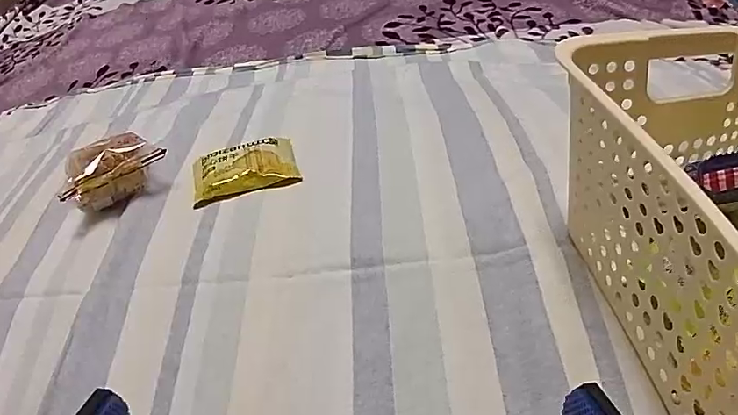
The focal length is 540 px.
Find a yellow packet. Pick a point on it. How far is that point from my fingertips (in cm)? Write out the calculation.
Where the fingertips would meet: pixel (350, 385), depth: about 12.9 cm
Yellow packet: pixel (261, 163), depth: about 36.2 cm
Forward = object depth - fingertip depth = 36.2 - 12.9 = 23.3 cm
Right of the fingertips: about -5.8 cm
Down from the fingertips: about -8.6 cm
Distance = sqrt(forward^2 + right^2 + down^2) = sqrt(23.3^2 + (-5.8)^2 + (-8.6)^2) = 25.5 cm
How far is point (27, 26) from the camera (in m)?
1.097
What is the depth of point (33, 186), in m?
0.429
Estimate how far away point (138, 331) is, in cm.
27.7
